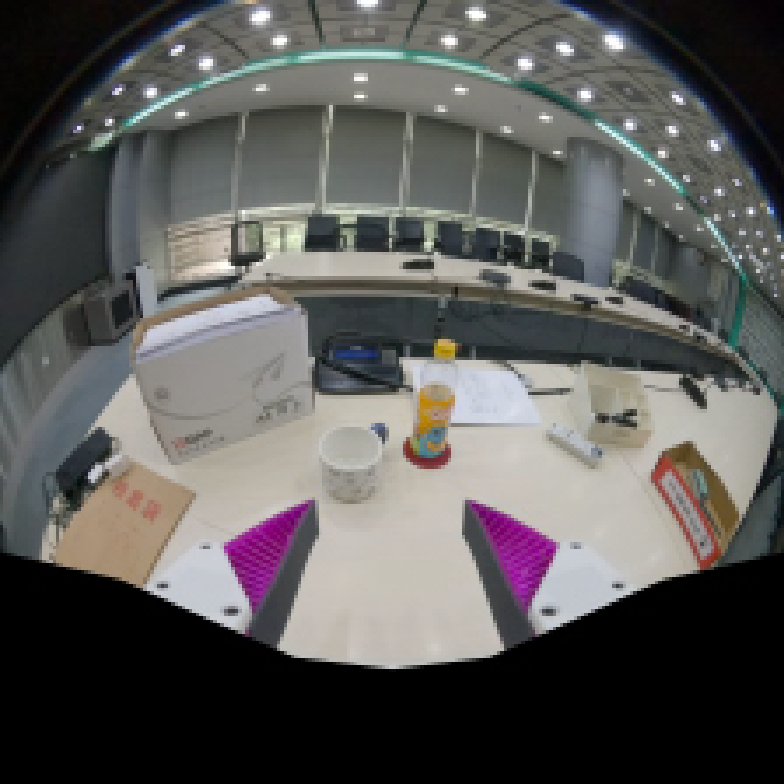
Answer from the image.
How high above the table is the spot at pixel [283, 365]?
13.3cm
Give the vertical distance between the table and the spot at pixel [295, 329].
19.6cm
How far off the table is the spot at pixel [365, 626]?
0.0cm
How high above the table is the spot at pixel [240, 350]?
18.5cm
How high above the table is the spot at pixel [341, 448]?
4.3cm
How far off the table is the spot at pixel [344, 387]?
1.8cm
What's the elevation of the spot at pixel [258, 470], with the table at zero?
0.0cm
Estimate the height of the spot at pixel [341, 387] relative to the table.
1.8cm
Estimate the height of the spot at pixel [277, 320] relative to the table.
21.9cm
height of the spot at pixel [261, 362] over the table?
15.2cm
